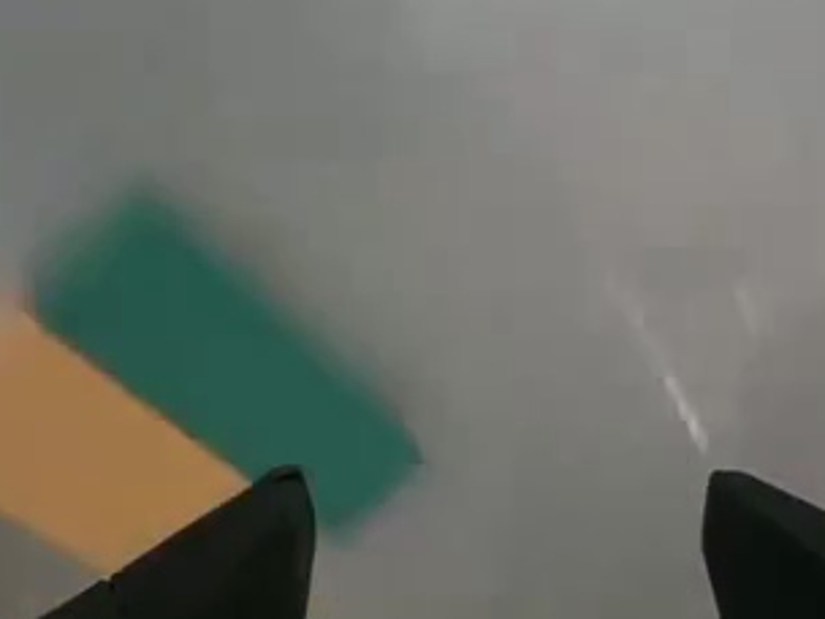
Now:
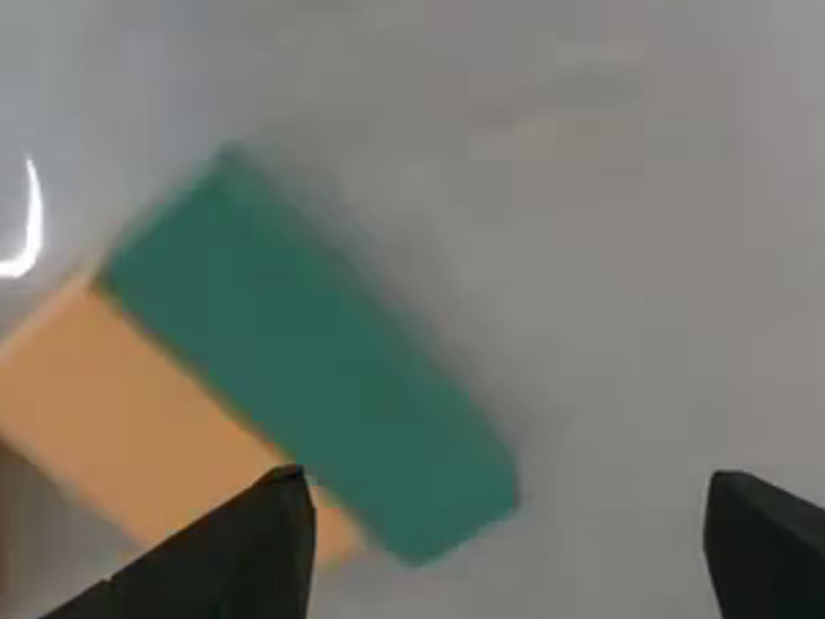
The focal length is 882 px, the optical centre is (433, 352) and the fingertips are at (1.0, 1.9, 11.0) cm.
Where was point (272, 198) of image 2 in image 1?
[183, 227]
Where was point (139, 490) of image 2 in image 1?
[76, 509]
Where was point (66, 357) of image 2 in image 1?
[5, 388]
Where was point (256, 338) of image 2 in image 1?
[193, 350]
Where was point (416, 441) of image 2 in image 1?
[335, 425]
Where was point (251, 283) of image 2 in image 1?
[184, 302]
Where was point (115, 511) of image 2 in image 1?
[49, 533]
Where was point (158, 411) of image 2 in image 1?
[103, 428]
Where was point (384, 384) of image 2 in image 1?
[305, 379]
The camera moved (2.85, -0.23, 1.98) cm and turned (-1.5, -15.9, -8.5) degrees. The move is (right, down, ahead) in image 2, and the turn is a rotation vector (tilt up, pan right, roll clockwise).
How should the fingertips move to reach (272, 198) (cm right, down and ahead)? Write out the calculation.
Match in image 1: (183, 227)
Lens distortion: small
With the camera's turn undone = (183, 227) rotated by (1.5, 15.9, 8.5) degrees = (455, 191)
Disparity in x = 455 - 272 = 183 px
Pixels from centre = 455 - 433 = 22 px
Depth = (focal length · move right - pixels from centre · move ahead) / disparity = (882 · 2.85 - 22 · 1.98) / 183 = (2513.7 - 43.56) / 183 = 2470.14 / 183 = 13.5 cm
Right of the camera = (x - centre x) · depth / focal length = (272 - 433) · 13.5 / 882 = -2.5 cm
Down from the camera = (y - centre y) · depth / focal length = (198 - 352) · 13.5 / 882 = -2.4 cm
From the fingertips = (right, down, depth) - fingertips = (-2.5, -2.4, 13.5) - (1.0, 1.9, 11.0) = (-3.5, -4.3, 2.5) cm
Would closing now pinch that exact spot? no
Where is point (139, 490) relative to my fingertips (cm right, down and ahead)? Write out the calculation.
Match in image 1: (76, 509)
Lens distortion: small
With the camera's turn undone = (76, 509) rotated by (1.5, 15.9, 8.5) degrees = (322, 442)
Disparity in x = 322 - 139 = 183 px
Pixels from centre = 322 - 433 = -111 px
Depth = (focal length · move right - pixels from centre · move ahead) / disparity = (882 · 2.85 - (-111) · 1.98) / 183 = (2513.7 - (-219.78)) / 183 = 2733.48 / 183 = 14.9 cm
Right of the camera = (x - centre x) · depth / focal length = (139 - 433) · 14.9 / 882 = -5.0 cm
Down from the camera = (y - centre y) · depth / focal length = (490 - 352) · 14.9 / 882 = 2.3 cm
From the fingertips = (right, down, depth) - fingertips = (-5.0, 2.3, 14.9) - (1.0, 1.9, 11.0) = (-6.0, 0.4, 3.9) cm
Would closing now pinch that exact spot? no
